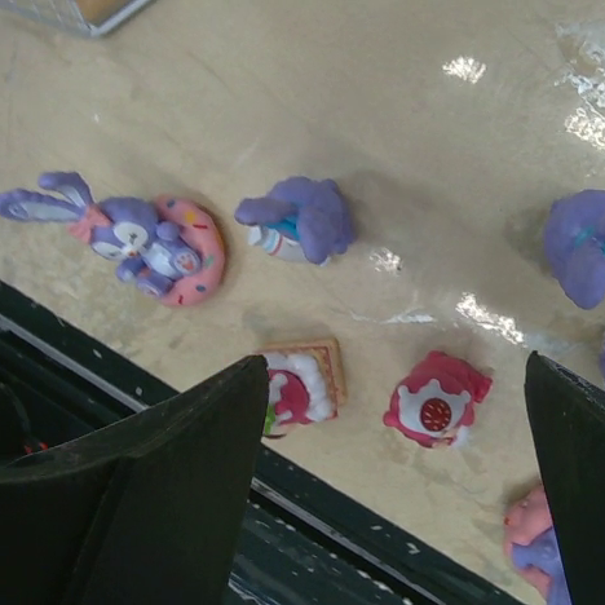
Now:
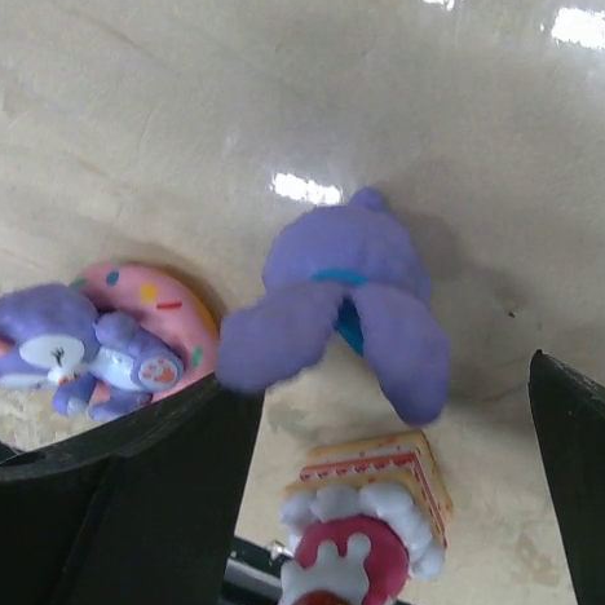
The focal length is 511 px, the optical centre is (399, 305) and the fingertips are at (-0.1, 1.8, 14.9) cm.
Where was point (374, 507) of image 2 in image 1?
[294, 365]
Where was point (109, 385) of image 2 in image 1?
[151, 269]
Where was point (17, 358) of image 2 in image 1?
[111, 232]
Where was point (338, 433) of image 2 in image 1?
[283, 334]
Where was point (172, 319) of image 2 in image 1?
[200, 235]
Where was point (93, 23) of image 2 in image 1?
[197, 61]
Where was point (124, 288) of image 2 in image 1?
[176, 211]
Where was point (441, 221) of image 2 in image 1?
[368, 206]
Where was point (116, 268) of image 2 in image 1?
[174, 199]
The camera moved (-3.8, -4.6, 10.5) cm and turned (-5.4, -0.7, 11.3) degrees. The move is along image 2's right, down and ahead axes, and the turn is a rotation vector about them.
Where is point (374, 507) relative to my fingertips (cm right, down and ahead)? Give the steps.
Same point in image 1: (294, 365)
Lens distortion: small
With the camera's turn undone = (294, 365) rotated by (5.4, 0.7, -11.3) degrees = (310, 335)
Disparity in y = 335 - 507 = -172 px
Pixels from centre = 335 - 305 = 30 px
Depth = (focal length · move down - pixels from centre · move ahead) / disparity = (511 · (-4.6) - 30 · 10.5) / (-172) = (-2350.6 - 315) / (-172) = -2665.6 / (-172) = 15.5 cm
Right of the camera = (x - centre x) · depth / focal length = (374 - 399) · 15.5 / 511 = -0.8 cm
Down from the camera = (y - centre y) · depth / focal length = (507 - 305) · 15.5 / 511 = 6.1 cm
Offset = (right, down, depth) - fingertips = (-0.8, 6.1, 15.5) - (-0.1, 1.8, 14.9) = (-0.7, 4.3, 0.6) cm
If I closed now, would that point be between the fingertips? no
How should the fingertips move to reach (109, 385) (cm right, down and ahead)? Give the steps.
Same point in image 1: (151, 269)
Lens distortion: small
With the camera's turn undone = (151, 269) rotated by (5.4, 0.7, -11.3) degrees = (150, 270)
Disparity in y = 270 - 385 = -115 px
Pixels from centre = 270 - 305 = -35 px
Depth = (focal length · move down - pixels from centre · move ahead) / disparity = (511 · (-4.6) - (-35) · 10.5) / (-115) = (-2350.6 - (-367.5)) / (-115) = -1983.1 / (-115) = 17.2 cm
Right of the camera = (x - centre x) · depth / focal length = (109 - 399) · 17.2 / 511 = -9.8 cm
Down from the camera = (y - centre y) · depth / focal length = (385 - 305) · 17.2 / 511 = 2.7 cm
Offset = (right, down, depth) - fingertips = (-9.8, 2.7, 17.2) - (-0.1, 1.8, 14.9) = (-9.7, 0.9, 2.3) cm
If I closed now, would that point be between the fingertips? no
